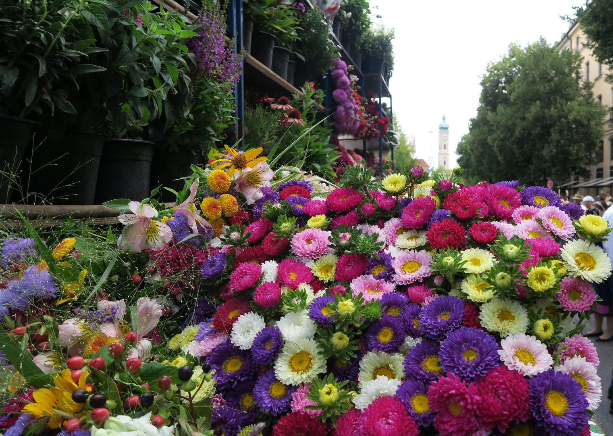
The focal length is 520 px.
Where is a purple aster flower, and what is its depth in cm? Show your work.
Position in the image: (469, 353)
Endpoints: (439, 355), (497, 352)
Size in pixels = sqrt((497 - 439)^2 + (355 - 352)^2) = 58 px
Real size: about 5.5 cm
Distance from the camera = focal length * real size / size in pixels = 520 * 5.5 / 58 = 49.3 cm
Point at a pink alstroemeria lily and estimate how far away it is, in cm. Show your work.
Position in the image: (143, 229)
Endpoints: (122, 215), (165, 245)
Size in pixels = sqrt((165 - 122)^2 + (245 - 215)^2) = 52 px
Real size: about 6.6 cm
Distance from the camera = focal length * real size / size in pixels = 520 * 6.6 / 52 = 66.0 cm
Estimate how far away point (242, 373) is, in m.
0.559
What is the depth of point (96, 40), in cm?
76.9
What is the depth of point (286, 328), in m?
0.559
